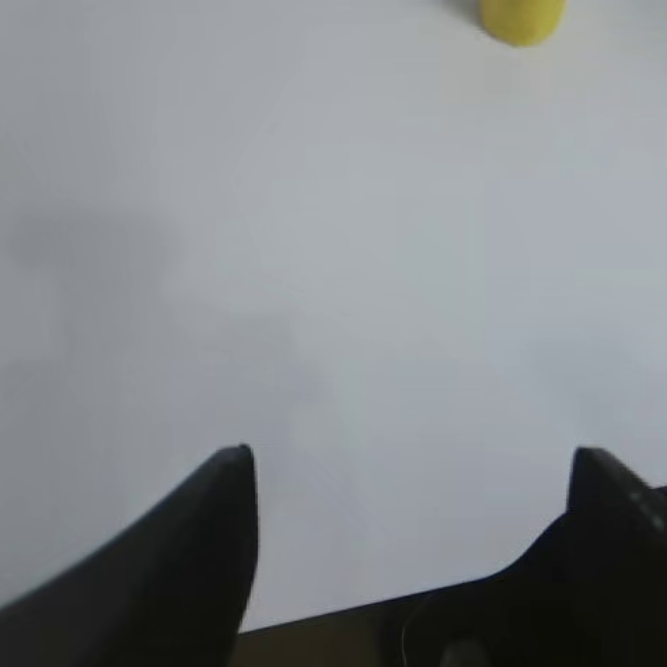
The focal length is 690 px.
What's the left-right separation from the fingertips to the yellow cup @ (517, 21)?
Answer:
Right: 6.1 cm
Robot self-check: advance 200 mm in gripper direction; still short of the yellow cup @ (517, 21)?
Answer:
Yes
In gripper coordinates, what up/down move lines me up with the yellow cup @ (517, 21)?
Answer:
Up: 8.8 cm
